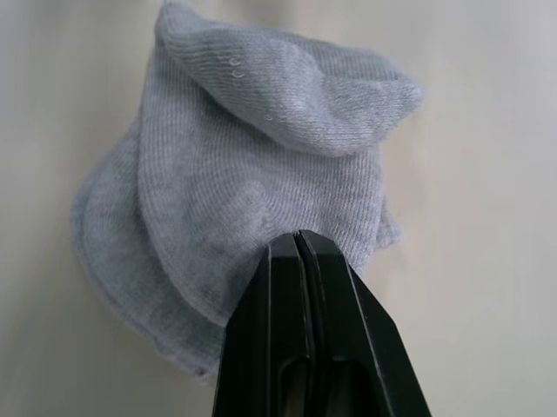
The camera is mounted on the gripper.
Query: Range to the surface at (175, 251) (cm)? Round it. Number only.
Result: 9
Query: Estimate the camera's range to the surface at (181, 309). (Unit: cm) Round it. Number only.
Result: 9
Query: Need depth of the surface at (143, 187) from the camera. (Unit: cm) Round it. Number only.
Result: 9
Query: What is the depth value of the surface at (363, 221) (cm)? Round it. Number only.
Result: 10
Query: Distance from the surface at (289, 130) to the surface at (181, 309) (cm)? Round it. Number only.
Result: 6
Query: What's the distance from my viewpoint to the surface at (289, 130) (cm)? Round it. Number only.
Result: 9
